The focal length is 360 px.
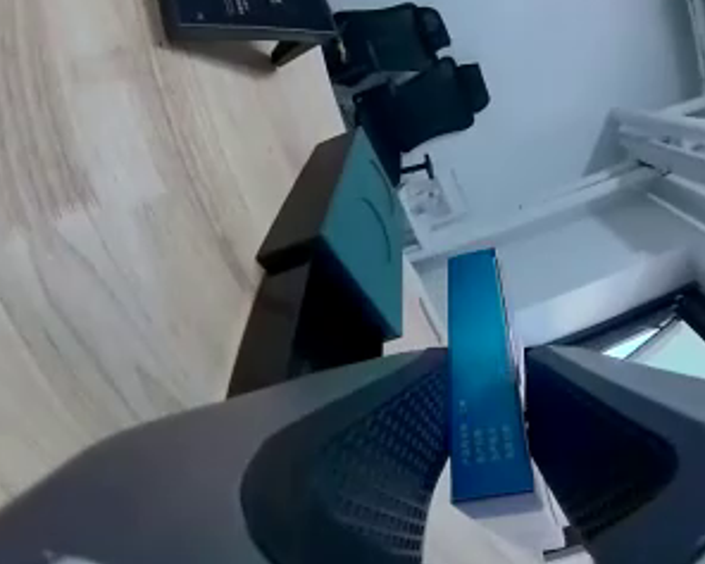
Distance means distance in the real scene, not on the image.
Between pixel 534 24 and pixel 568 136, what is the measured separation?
84.5 centimetres

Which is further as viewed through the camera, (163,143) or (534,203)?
(534,203)

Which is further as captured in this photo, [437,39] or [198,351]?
[437,39]

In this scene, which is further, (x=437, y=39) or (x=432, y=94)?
(x=432, y=94)

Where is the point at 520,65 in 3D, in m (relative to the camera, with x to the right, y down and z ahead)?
(1.037, -1.420, 1.890)

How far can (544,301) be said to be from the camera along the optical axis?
155.1 cm

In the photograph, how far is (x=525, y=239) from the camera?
215.0 cm

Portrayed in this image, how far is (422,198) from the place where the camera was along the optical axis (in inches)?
82.67

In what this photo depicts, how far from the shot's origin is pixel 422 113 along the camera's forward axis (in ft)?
6.868

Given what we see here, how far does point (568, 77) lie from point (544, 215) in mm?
1028

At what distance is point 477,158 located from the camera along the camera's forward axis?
2.301m

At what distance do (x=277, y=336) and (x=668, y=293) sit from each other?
1.887 metres

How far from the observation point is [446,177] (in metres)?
2.402

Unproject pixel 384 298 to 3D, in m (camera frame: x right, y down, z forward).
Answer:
(0.031, 0.017, 0.374)

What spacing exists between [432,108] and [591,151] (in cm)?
123.7

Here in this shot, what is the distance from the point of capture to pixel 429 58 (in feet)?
6.055

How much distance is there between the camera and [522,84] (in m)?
1.951
